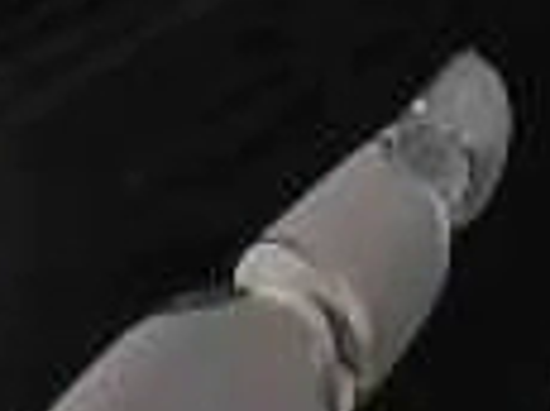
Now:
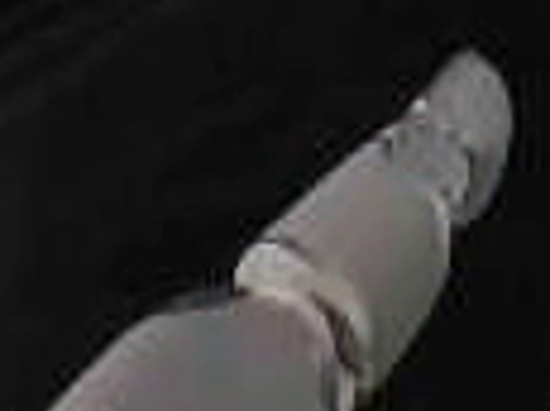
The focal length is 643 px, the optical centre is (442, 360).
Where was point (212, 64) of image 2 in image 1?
[221, 73]
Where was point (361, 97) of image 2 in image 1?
[363, 100]
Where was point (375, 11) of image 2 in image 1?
[384, 24]
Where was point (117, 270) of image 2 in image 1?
[122, 276]
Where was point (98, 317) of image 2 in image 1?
[103, 324]
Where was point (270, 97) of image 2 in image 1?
[278, 108]
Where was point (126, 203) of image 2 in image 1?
[133, 209]
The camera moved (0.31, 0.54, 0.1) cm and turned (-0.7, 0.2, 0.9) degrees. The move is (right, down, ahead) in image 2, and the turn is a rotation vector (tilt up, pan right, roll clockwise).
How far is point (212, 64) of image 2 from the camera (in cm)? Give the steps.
Match in image 1: (221, 73)
Lens distortion: too large to triangulate
Depth ≈ 97.2 cm
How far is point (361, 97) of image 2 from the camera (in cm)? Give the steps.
Match in image 1: (363, 100)
Lens distortion: too large to triangulate
Depth ≈ 86.2 cm
